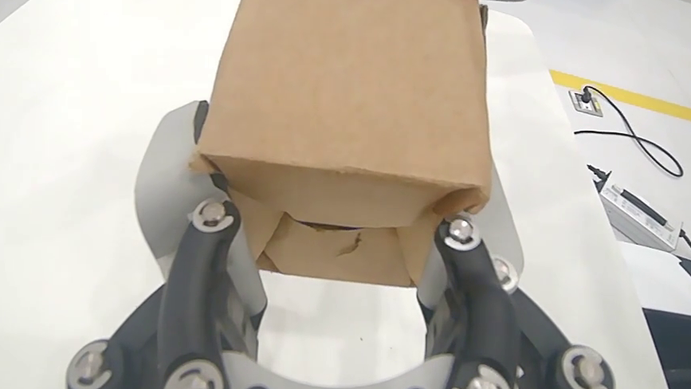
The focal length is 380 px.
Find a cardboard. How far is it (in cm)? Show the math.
Location: (345, 130)
Edges: (209, 109), (488, 136)
Apparent size = √((488 - 209)² + (136 - 109)²) = 280 px
True size ≈ 7.0 cm
Depth = focal length × true size / apparent size = 380 × 7.0 / 280 = 9.5 cm
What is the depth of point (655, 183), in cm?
132.4
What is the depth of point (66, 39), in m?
0.345
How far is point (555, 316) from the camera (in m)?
0.274
